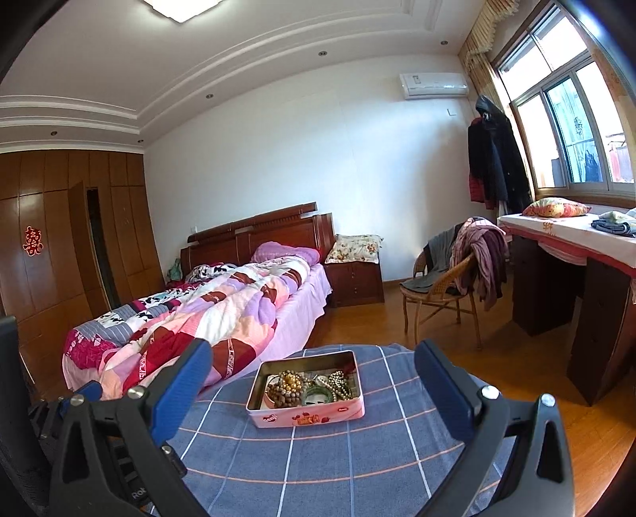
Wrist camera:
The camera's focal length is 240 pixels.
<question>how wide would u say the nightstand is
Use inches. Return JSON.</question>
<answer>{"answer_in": 19.4}</answer>
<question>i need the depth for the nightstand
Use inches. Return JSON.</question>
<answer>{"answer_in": 90.5}</answer>
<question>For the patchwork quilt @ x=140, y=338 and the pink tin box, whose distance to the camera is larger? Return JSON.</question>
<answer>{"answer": "patchwork quilt"}</answer>
